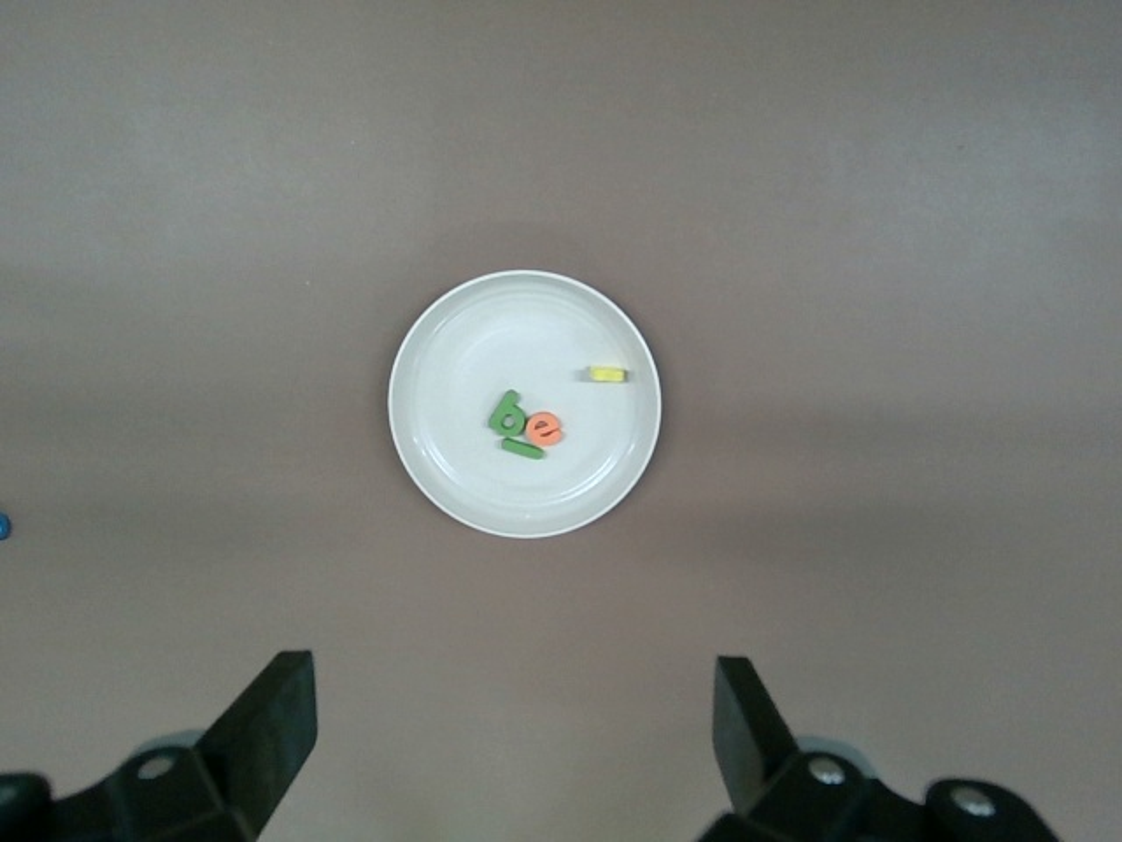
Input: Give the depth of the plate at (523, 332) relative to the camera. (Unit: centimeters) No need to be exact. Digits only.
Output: 50
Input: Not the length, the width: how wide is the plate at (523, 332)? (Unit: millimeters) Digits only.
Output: 197
